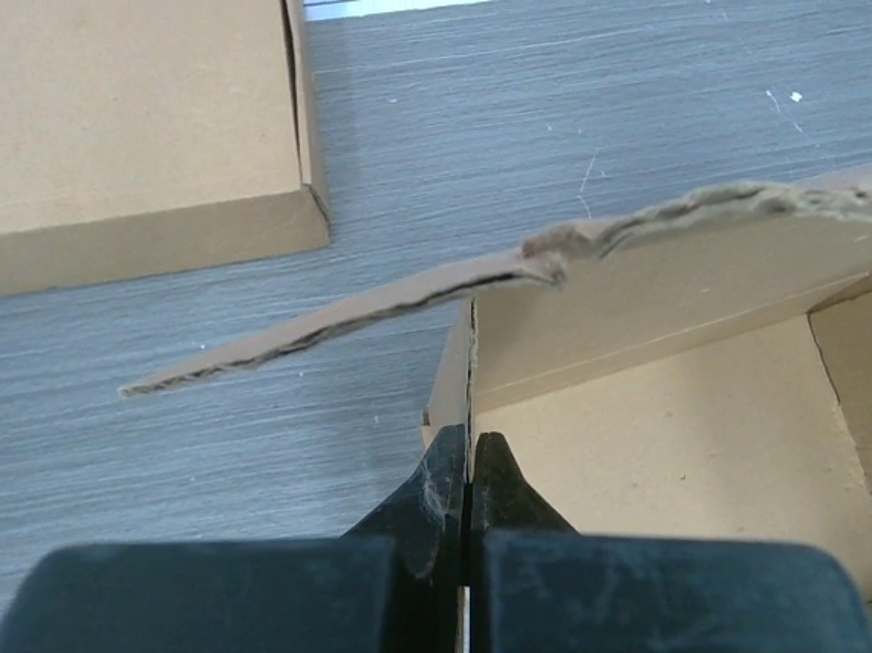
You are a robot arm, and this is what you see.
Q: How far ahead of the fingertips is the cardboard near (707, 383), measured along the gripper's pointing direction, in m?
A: Roughly 0.143 m
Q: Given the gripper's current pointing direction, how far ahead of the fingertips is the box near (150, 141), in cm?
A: Roughly 23.3 cm
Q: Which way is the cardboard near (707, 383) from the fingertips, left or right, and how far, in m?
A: Right 0.145 m
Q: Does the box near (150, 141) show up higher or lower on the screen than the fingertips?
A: Higher
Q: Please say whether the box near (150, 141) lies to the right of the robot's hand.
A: No
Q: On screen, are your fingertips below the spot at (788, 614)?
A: No
